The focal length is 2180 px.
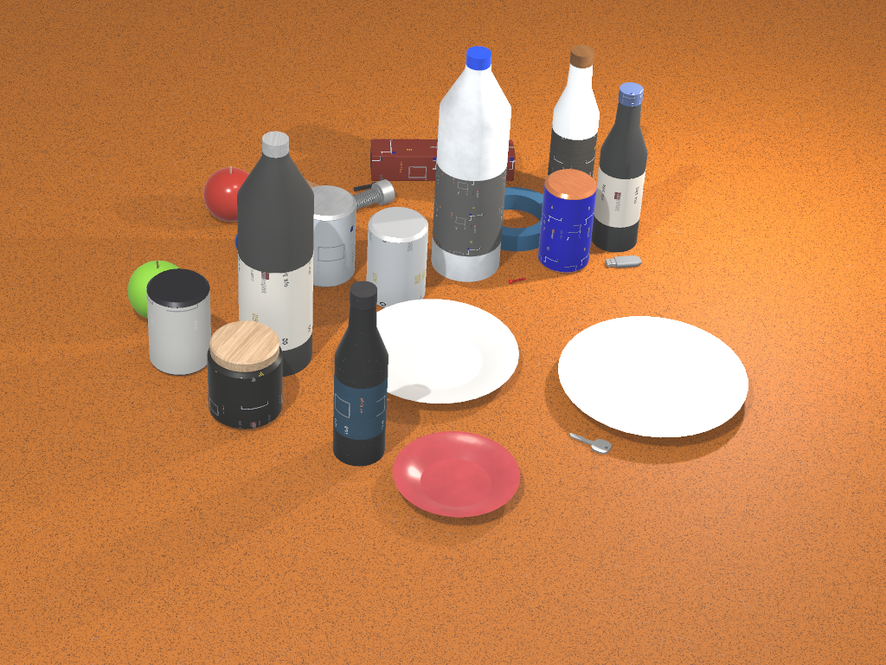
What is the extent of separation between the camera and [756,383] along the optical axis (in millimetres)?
2642

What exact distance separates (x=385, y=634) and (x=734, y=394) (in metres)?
0.567

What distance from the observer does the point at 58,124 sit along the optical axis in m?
3.014

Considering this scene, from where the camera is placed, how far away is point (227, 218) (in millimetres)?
2829

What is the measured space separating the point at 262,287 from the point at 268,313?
39mm

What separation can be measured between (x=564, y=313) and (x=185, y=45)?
807mm

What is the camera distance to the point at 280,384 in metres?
2.523

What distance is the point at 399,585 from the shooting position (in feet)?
7.687

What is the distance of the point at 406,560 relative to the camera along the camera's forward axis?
2374mm

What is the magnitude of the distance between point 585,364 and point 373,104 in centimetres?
64.2

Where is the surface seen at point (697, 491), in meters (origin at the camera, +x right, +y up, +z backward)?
(0.290, -0.181, -2.484)

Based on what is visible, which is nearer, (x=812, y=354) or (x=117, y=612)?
(x=117, y=612)

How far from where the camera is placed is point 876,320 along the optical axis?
275.0 centimetres

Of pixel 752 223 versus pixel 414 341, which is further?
pixel 752 223

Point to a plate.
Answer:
(456, 474)

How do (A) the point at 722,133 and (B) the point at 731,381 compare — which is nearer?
(B) the point at 731,381

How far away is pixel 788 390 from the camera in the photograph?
8.638 feet

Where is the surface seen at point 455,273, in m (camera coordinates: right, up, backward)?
(0.016, 0.075, -2.768)

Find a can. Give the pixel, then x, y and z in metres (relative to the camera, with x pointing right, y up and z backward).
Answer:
(178, 321), at (-0.308, 0.013, -2.546)
